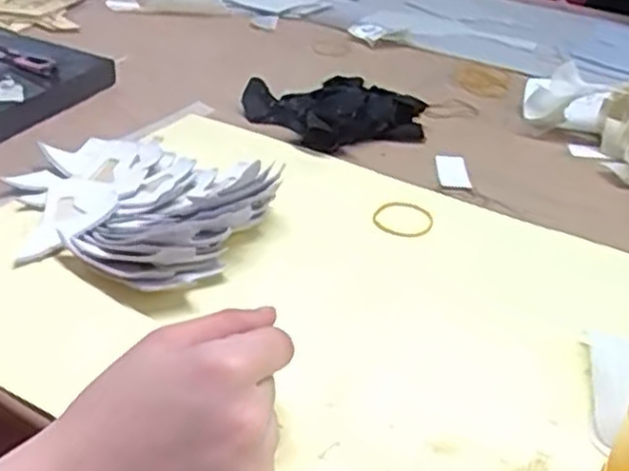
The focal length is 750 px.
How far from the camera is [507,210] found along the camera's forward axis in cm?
54.2

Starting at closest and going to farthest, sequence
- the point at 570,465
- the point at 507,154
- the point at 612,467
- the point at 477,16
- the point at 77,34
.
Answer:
the point at 612,467 → the point at 570,465 → the point at 507,154 → the point at 77,34 → the point at 477,16

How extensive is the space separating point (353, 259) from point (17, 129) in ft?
0.922

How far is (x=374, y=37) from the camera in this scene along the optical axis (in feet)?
2.716

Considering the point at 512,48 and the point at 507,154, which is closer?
the point at 507,154

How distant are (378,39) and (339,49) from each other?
5.2 centimetres

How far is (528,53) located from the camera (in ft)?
2.714

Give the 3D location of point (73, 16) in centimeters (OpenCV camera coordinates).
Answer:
(-26.6, -24.2, 81.9)

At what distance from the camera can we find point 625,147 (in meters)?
0.590

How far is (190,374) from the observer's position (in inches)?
11.43

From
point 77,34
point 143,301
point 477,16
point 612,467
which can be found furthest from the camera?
point 477,16

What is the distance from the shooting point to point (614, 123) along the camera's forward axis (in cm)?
61.9

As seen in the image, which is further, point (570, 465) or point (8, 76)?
point (8, 76)

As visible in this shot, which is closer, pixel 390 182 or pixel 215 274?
pixel 215 274

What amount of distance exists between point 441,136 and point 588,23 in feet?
1.326

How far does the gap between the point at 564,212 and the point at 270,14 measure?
1.499 ft

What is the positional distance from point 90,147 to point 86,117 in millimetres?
84

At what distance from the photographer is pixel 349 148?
590mm

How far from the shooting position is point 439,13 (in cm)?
91.5

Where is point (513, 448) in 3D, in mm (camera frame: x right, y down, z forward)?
(91, 98, 352)

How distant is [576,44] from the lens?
2.797ft

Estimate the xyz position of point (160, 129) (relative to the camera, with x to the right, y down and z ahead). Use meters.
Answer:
(-0.126, -0.086, 0.610)

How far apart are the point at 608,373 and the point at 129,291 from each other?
0.255 meters
